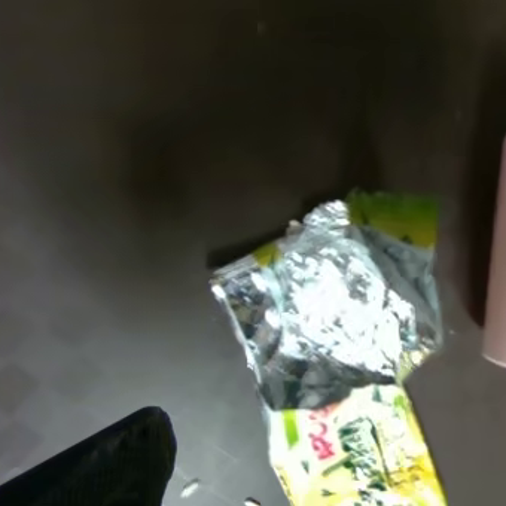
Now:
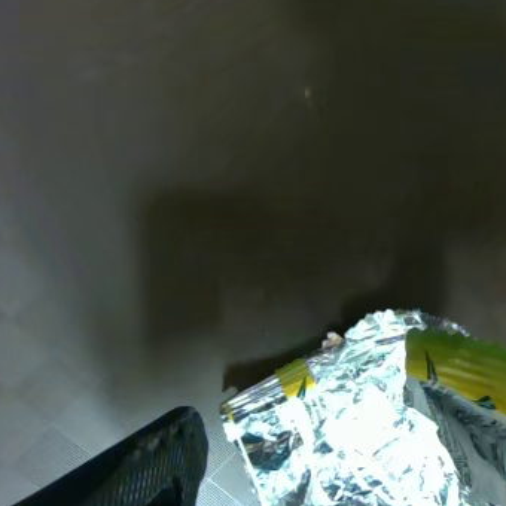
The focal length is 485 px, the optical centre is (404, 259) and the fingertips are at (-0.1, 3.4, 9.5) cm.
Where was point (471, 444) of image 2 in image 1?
[397, 273]
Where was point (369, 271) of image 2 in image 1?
[320, 172]
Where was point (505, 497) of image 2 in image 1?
[421, 311]
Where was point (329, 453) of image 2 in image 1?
[296, 311]
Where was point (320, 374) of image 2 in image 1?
[285, 249]
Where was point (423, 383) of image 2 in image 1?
[360, 227]
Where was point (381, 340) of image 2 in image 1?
[333, 226]
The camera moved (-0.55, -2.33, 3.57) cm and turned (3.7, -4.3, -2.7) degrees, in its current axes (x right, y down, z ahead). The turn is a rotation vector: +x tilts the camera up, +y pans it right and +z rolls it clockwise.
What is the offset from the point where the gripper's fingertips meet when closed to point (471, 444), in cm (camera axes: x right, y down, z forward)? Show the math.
In image 1: (397, 273)
Lens distortion: small
Corrected for the turn = (397, 273) rotated by (-3.7, 4.3, 2.7) degrees = (432, 305)
Shift in y = 305 - 444 = -139 px
Pixels from centre = 305 - 259 = 46 px
Depth = (focal length * move down - pixels from centre * move ahead) / shift = (485 * (-2.33) - 46 * 3.57) / (-139) = (-1130.05 - 164.22) / (-139) = -1294.27 / (-139) = 9.3 cm
Right of the camera = (x - centre x) * depth / focal length = (471 - 404) * 9.3 / 485 = 1.3 cm
Down from the camera = (y - centre y) * depth / focal length = (444 - 259) * 9.3 / 485 = 3.5 cm
From the fingertips = (right, down, depth) - fingertips = (1.3, 3.5, 9.3) - (-0.1, 3.4, 9.5) = (1.4, 0.1, -0.2) cm
Between the fingers? yes
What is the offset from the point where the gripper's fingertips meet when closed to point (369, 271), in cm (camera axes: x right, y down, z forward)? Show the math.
In image 1: (320, 172)
Lens distortion: small
Corrected for the turn = (320, 172) rotated by (-3.7, 4.3, 2.7) degrees = (361, 202)
Shift in y = 202 - 271 = -69 px
Pixels from centre = 202 - 259 = -57 px
Depth = (focal length * move down - pixels from centre * move ahead) / shift = (485 * (-2.33) - (-57) * 3.57) / (-69) = (-1130.05 - (-203.49)) / (-69) = -926.56 / (-69) = 13.4 cm
Right of the camera = (x - centre x) * depth / focal length = (369 - 404) * 13.4 / 485 = -1.0 cm
Down from the camera = (y - centre y) * depth / focal length = (271 - 259) * 13.4 / 485 = 0.3 cm
From the fingertips = (right, down, depth) - fingertips = (-1.0, 0.3, 13.4) - (-0.1, 3.4, 9.5) = (-0.9, -3.1, 3.9) cm
Between the fingers? no
